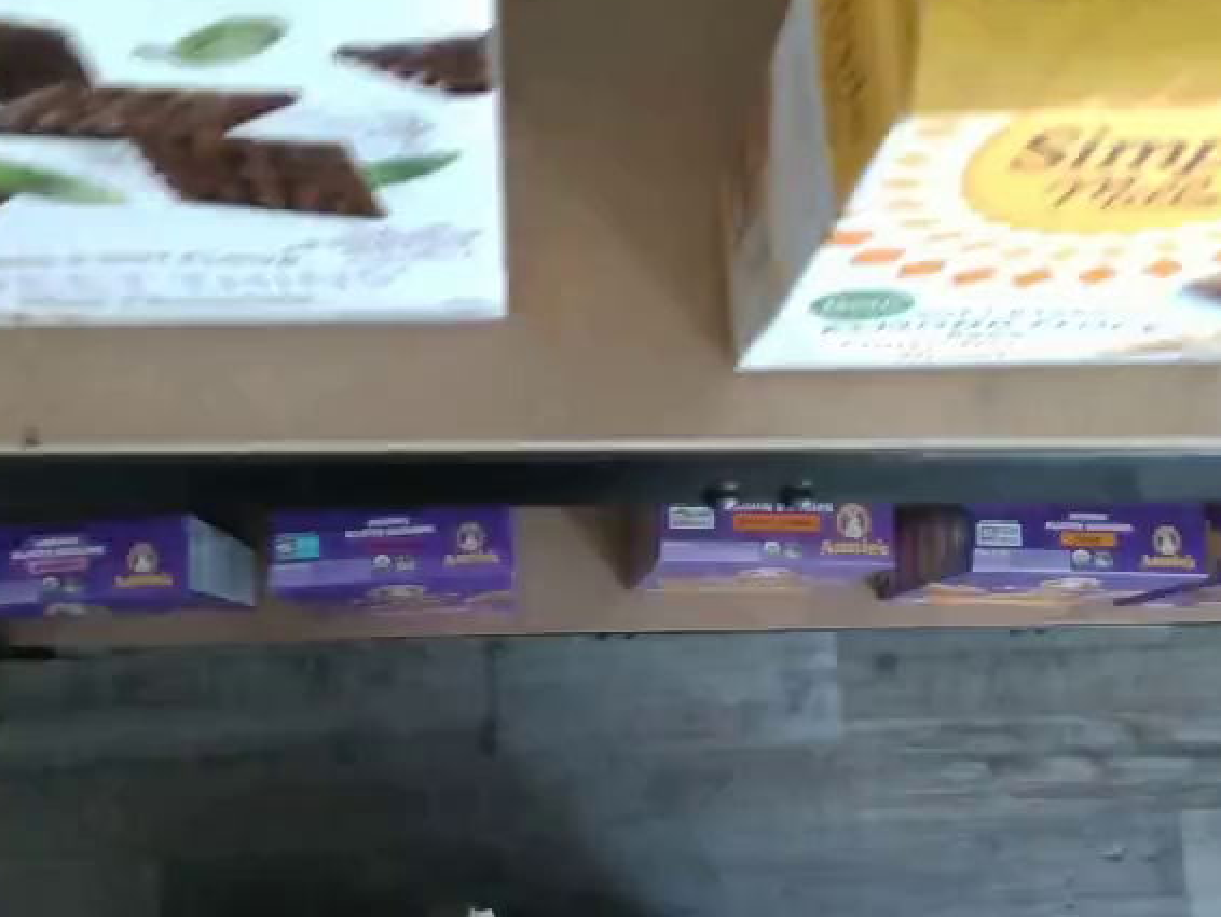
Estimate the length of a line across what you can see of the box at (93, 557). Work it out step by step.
Physical size ≈ 5.0 cm
Opposite edges: (92, 523), (95, 611)
Size in pixels = sqrt((95 - 92)^2 + (611 - 523)^2) = 88 px
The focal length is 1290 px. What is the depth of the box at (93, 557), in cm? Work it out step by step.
Distance = focal length * physical size / size in pixels = 1290 * 5.0 / 88 = 73.3 cm
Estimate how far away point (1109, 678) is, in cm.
100.9
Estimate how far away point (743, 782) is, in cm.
98.4
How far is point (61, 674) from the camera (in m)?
0.989
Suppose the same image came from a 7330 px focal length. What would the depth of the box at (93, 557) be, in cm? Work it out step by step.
Distance = focal length * physical size / size in pixels = 7330 * 5.0 / 88 = 416.5 cm
